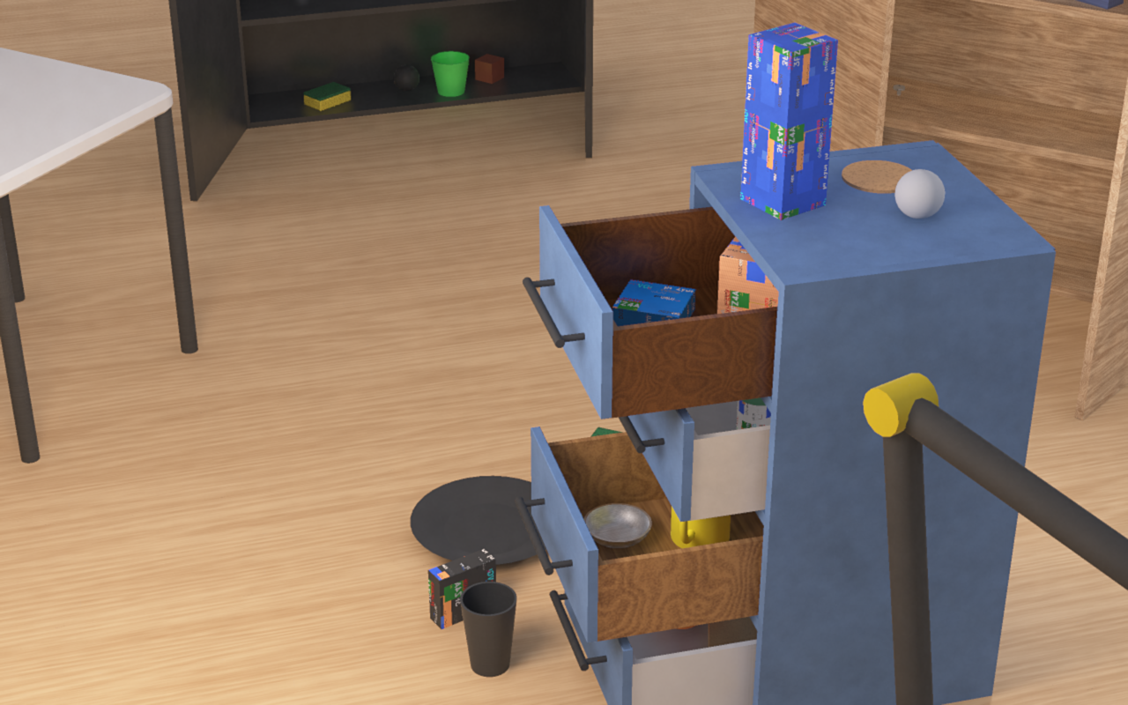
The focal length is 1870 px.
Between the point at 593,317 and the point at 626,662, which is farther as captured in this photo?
the point at 626,662

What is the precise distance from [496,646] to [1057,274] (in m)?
1.454

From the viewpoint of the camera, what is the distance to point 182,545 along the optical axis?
2625mm

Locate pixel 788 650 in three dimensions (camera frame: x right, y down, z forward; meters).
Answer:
(0.266, 0.354, 2.217)

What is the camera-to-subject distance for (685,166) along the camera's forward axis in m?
3.767

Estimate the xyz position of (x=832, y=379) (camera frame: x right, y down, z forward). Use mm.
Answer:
(293, 29, 2042)

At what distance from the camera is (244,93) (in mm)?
3897

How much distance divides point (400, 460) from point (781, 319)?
0.972 meters

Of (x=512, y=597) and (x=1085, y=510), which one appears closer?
(x=1085, y=510)

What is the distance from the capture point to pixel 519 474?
2.781 metres

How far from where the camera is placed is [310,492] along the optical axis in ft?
8.992

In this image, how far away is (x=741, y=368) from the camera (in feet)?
6.681

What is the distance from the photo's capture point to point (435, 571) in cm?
243.5

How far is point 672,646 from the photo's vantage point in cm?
239.7

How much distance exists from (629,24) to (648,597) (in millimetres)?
2580

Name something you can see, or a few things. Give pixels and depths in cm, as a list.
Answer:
- cup (489, 626): 232.2 cm

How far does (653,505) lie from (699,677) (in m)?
0.262

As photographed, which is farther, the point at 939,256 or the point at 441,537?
the point at 441,537
